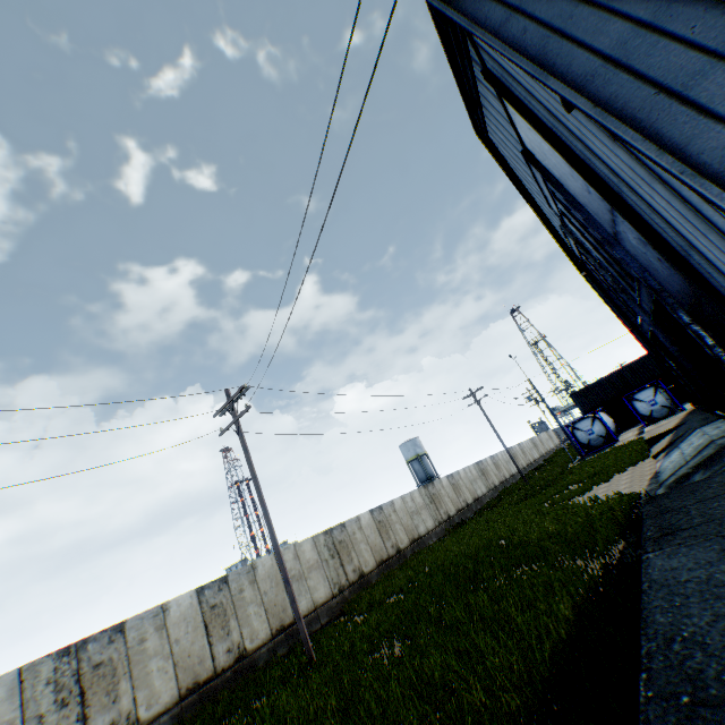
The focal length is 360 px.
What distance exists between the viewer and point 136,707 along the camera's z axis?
10930 millimetres

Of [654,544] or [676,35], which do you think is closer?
[676,35]

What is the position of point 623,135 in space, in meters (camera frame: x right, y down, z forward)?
(2.90, -2.52, 4.03)

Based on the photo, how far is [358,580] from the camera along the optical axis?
62.2ft

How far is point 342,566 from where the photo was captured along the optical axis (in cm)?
1877

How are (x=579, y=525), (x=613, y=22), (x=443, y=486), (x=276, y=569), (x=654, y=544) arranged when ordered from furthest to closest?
(x=443, y=486) → (x=276, y=569) → (x=579, y=525) → (x=654, y=544) → (x=613, y=22)

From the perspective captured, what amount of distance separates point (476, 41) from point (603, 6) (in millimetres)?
4326

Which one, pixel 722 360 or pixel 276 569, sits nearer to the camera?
pixel 722 360

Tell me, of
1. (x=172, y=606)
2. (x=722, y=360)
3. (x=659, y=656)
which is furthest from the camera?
(x=172, y=606)

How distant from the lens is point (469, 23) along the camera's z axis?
6.25 metres

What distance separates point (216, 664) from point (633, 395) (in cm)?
3381

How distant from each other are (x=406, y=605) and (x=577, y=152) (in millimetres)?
13828

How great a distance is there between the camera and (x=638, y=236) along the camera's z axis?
26.2 feet

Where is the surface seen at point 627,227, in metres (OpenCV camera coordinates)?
(6.01, -3.08, 8.24)

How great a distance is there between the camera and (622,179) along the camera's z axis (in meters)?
6.38

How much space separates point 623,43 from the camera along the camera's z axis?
4402mm

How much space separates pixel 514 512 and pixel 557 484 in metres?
5.82

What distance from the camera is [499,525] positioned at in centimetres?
1827

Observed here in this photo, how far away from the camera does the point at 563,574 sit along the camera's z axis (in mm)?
8570

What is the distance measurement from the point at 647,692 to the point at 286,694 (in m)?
8.66

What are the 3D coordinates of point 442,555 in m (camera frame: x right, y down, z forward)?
(3.85, 9.30, 17.45)

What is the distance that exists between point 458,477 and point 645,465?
16906 mm

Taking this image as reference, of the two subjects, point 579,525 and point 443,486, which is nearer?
point 579,525
